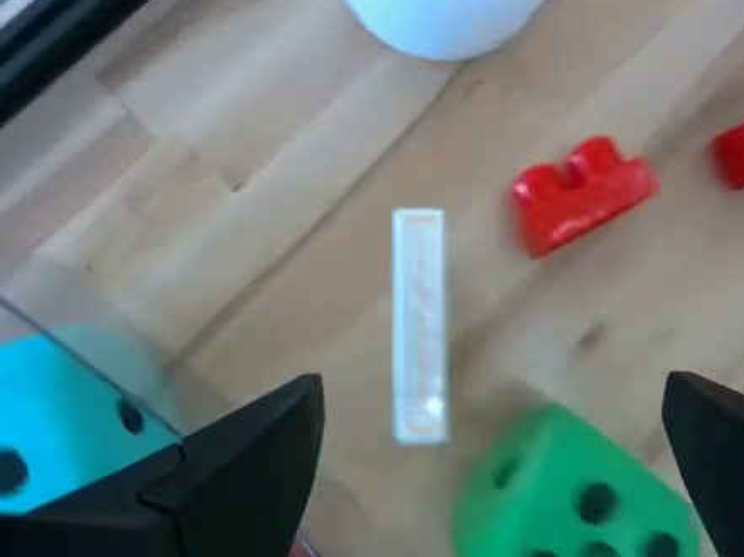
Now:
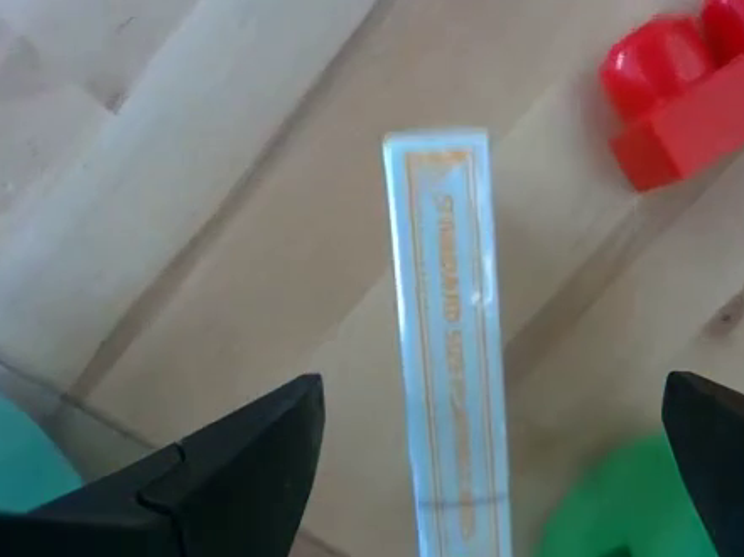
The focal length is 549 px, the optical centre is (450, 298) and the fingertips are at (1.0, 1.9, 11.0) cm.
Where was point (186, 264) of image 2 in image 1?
[263, 281]
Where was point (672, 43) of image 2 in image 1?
[544, 177]
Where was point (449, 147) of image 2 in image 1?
[426, 214]
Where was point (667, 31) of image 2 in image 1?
[543, 170]
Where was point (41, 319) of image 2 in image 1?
[170, 308]
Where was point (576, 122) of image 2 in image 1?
[497, 219]
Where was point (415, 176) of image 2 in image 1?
[409, 227]
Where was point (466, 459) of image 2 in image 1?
[425, 368]
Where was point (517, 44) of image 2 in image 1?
[464, 173]
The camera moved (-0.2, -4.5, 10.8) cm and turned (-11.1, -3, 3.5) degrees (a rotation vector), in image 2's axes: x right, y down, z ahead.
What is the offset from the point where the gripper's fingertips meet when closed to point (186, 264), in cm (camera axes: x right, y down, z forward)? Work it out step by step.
Match in image 1: (263, 281)
Lens distortion: small
With the camera's turn undone = (263, 281) rotated by (11.1, 3, -3.5) degrees = (287, 185)
Parallax in x = 287 − 186 = 101 px
Pixels from centre = 287 − 450 = -163 px
Depth = (focal length × move right − pixels from centre × move ahead) ÷ parallax = (549 × (-0.2) − (-163) × 10.8) ÷ 101 = (-109.8 − (-1760.4)) ÷ 101 = 1650.6 ÷ 101 = 16.3 cm
Right of the camera = (x − centre x) × depth ÷ focal length = (186 − 450) × 16.3 ÷ 549 = -7.8 cm
Down from the camera = (y − centre y) × depth ÷ focal length = (264 − 298) × 16.3 ÷ 549 = -1.0 cm
From the fingertips = (right, down, depth) − fingertips = (-7.8, -1.0, 16.3) − (1.0, 1.9, 11.0) = (-8.8, -2.9, 5.3) cm
Between the fingers? no
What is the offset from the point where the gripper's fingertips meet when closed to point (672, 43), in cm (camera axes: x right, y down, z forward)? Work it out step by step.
Match in image 1: (544, 177)
Lens distortion: small
With the camera's turn undone = (544, 177) rotated by (11.1, 3, -3.5) degrees = (570, 50)
Parallax in x = 570 − 672 = -102 px
Pixels from centre = 570 − 450 = 120 px
Depth = (focal length × move right − pixels from centre × move ahead) ÷ parallax = (549 × (-0.2) − 120 × 10.8) ÷ (-102) = (-109.8 − 1296) ÷ (-102) = -1405.8 ÷ (-102) = 13.8 cm
Right of the camera = (x − centre x) × depth ÷ focal length = (672 − 450) × 13.8 ÷ 549 = 5.6 cm
Down from the camera = (y − centre y) × depth ÷ focal length = (43 − 298) × 13.8 ÷ 549 = -6.4 cm
From the fingertips = (right, down, depth) − fingertips = (5.6, -6.4, 13.8) − (1.0, 1.9, 11.0) = (4.6, -8.3, 2.8) cm
Between the fingers? no
